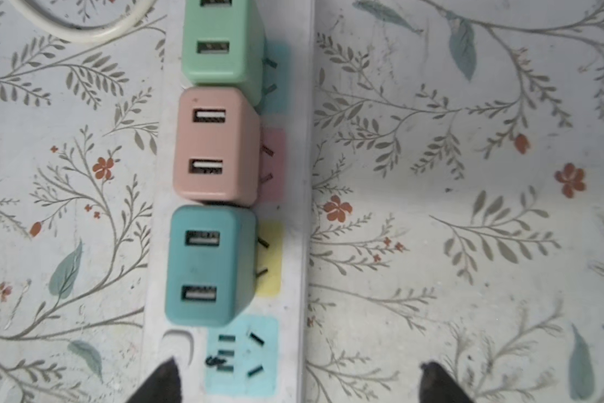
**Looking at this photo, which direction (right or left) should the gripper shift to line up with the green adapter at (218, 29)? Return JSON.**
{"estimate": "left"}

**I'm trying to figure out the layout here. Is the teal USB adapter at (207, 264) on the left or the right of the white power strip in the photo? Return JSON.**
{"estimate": "left"}

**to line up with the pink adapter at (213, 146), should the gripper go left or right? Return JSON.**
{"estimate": "left"}

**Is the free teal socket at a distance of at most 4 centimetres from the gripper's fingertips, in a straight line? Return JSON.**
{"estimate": false}

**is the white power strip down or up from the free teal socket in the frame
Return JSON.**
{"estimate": "up"}

